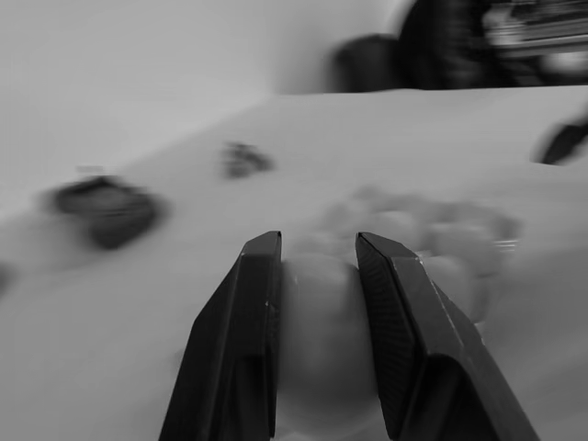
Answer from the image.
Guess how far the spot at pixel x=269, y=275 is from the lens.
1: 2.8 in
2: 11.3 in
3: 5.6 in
1: 2.8 in
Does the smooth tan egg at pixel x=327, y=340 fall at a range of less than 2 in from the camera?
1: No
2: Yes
1: No
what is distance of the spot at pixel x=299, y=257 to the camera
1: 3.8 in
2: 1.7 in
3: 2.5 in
1: 3.8 in
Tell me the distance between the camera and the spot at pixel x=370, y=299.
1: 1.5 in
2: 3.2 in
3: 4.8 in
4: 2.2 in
2: 3.2 in
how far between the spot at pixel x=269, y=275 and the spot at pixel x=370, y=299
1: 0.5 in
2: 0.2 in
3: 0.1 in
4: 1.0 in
4: 1.0 in
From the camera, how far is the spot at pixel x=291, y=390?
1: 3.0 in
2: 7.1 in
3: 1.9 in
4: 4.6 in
1: 3.0 in
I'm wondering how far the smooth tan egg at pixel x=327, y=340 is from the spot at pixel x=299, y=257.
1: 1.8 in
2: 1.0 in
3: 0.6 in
2: 1.0 in
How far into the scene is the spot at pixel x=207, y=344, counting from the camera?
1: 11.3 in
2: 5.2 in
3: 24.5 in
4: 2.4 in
4: 2.4 in
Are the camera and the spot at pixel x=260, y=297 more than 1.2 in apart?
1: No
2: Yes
2: Yes
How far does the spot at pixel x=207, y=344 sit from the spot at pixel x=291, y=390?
1.0 in.
